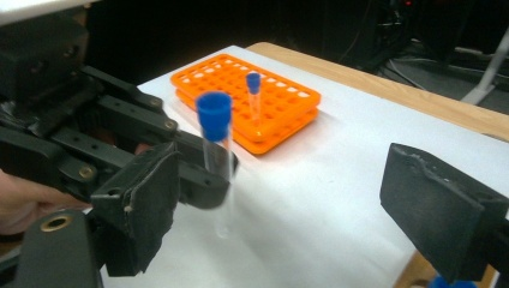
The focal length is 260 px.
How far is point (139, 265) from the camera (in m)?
0.068
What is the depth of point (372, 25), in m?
1.426
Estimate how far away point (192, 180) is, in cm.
12.9
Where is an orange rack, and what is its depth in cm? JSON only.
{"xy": [291, 101], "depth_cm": 36.3}
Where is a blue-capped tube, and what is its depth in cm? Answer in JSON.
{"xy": [214, 101], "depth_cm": 11.4}
